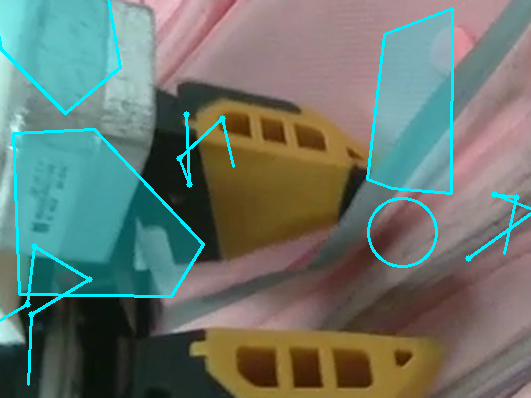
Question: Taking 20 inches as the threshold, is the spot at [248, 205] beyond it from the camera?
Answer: No

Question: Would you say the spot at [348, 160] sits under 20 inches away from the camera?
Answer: Yes

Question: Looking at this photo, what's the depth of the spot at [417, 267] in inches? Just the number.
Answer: 8.3

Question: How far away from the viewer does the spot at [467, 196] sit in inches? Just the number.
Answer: 7.9

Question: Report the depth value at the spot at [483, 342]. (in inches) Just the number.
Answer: 8.0

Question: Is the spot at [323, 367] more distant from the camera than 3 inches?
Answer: Yes

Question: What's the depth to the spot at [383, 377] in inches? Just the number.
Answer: 7.1

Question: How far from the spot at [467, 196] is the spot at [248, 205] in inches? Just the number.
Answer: 2.8

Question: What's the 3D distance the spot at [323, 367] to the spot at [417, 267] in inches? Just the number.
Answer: 1.9

